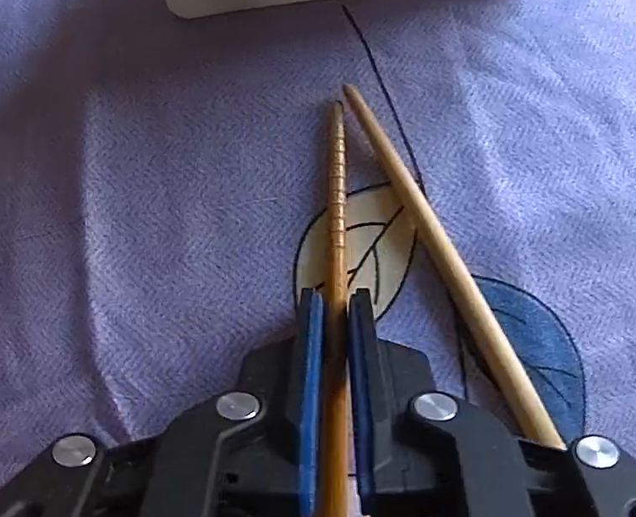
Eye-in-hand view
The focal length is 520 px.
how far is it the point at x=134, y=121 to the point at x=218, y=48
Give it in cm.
3.5 centimeters
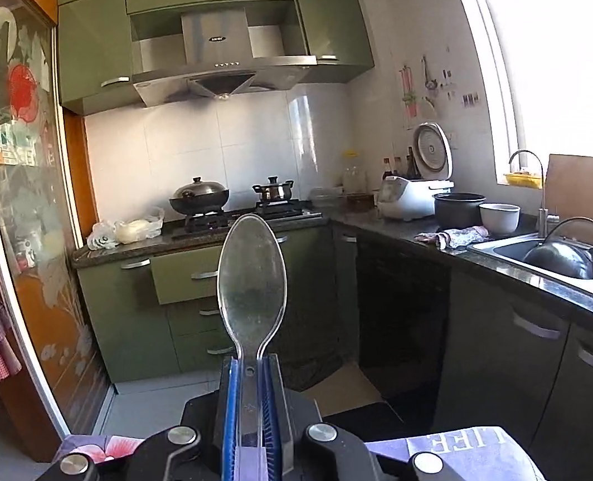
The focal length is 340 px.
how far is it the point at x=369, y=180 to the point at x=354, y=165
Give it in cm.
13.3 centimeters
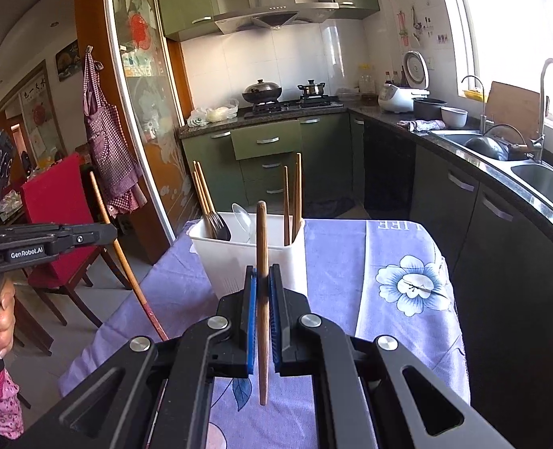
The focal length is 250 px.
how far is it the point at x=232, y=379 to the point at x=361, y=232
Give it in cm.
38.7 centimeters
